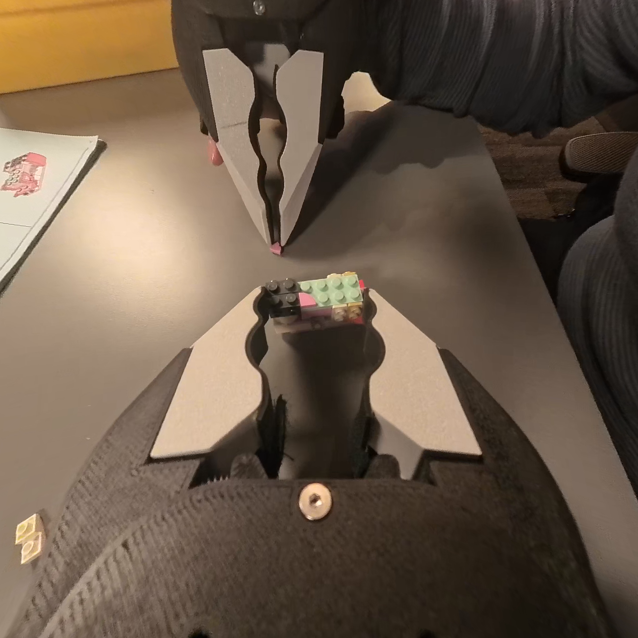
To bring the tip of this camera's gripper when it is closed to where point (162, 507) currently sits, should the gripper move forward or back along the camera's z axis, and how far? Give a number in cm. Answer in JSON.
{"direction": "back", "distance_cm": 10.3}

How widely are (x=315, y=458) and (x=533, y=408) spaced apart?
0.123 m

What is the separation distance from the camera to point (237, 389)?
0.078 m

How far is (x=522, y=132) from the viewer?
0.263m

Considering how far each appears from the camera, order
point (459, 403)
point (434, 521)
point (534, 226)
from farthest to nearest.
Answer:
point (534, 226) → point (459, 403) → point (434, 521)

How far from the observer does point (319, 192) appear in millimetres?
208

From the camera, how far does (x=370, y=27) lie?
19.4 centimetres

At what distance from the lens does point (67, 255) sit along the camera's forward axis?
18.3cm

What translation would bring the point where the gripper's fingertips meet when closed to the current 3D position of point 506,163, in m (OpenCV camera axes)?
(0.828, -0.668, 1.027)

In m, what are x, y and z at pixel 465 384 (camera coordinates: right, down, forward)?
(0.044, 0.020, 0.080)

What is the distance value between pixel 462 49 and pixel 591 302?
221 mm

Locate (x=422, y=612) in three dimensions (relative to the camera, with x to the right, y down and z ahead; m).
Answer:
(0.015, 0.042, 0.038)

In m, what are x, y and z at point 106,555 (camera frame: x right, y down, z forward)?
(-0.035, 0.039, 0.044)

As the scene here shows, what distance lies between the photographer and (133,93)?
9.97 inches

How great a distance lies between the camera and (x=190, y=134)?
233mm

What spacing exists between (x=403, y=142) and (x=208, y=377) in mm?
252

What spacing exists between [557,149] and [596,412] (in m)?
1.629

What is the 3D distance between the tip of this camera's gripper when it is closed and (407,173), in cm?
14.2

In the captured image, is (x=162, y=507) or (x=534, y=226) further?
(x=534, y=226)

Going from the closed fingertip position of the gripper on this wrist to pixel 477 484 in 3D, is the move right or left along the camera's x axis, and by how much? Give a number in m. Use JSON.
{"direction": "right", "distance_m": 0.033}

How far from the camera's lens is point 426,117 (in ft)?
0.804

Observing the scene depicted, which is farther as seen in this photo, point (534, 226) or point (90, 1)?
point (534, 226)

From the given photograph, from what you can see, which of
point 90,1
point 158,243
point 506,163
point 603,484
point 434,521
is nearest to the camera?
point 434,521

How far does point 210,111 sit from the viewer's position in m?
0.148

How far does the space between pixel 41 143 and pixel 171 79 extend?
0.130 metres

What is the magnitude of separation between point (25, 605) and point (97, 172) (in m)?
0.263

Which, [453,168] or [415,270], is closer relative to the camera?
[415,270]
